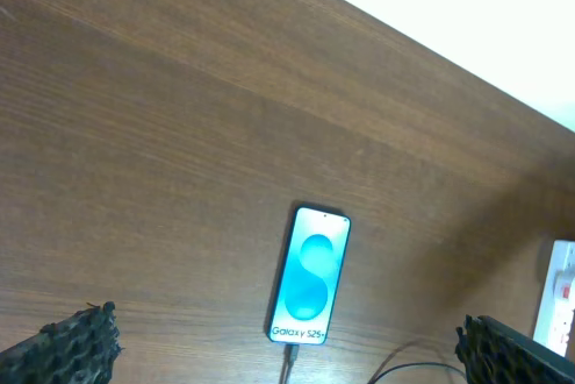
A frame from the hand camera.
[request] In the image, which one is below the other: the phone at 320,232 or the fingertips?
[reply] the fingertips
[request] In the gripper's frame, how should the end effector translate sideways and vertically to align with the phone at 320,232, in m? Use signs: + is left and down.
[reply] (-0.028, 0.158)
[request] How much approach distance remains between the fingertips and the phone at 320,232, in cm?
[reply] 31.4
